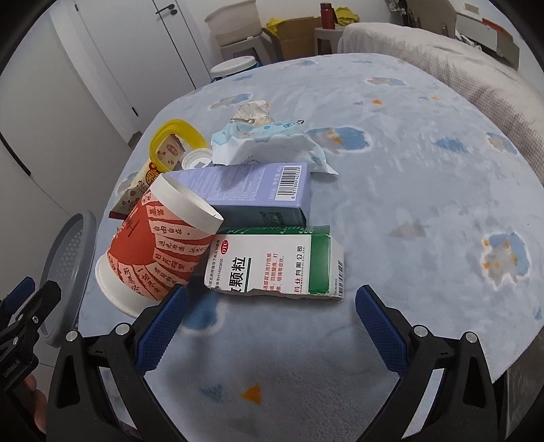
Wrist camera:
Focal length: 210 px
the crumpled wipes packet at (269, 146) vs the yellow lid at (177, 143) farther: yellow lid
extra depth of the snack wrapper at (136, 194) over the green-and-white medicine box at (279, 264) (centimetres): 8.2
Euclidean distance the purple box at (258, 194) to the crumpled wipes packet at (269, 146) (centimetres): 4.1
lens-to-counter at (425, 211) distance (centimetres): 13.9
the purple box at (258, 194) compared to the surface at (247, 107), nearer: purple box at (258, 194)
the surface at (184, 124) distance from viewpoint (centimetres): 22.0
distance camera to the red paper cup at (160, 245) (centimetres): 10.2
